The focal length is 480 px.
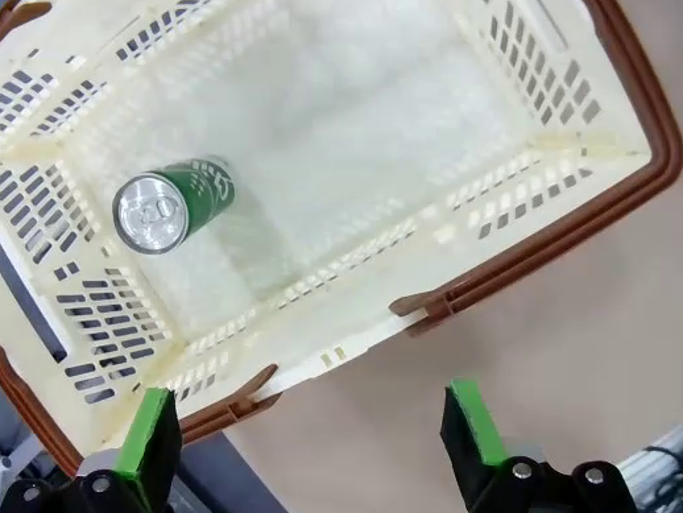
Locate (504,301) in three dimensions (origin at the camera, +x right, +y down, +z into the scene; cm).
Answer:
(14.5, 3.9, 41.0)

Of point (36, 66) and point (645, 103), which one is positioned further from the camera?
point (36, 66)

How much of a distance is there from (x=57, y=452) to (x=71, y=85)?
10.34 inches

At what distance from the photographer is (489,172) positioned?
381 millimetres

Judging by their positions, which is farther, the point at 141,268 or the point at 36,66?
the point at 141,268

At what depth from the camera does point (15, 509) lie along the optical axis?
2.90 inches

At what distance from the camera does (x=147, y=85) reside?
38.0 centimetres

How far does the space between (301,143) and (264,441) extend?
298mm

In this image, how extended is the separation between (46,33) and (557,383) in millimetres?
503

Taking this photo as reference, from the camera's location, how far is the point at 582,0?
0.168m

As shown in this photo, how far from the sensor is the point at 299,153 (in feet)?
1.279

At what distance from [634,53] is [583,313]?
0.294m

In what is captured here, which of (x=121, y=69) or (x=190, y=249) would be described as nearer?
(x=121, y=69)

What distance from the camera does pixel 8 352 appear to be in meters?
0.237

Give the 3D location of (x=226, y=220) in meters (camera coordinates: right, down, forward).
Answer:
(-0.100, -0.031, 0.408)

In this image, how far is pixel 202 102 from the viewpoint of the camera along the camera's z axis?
383 mm

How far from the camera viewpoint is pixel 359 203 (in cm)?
39.7

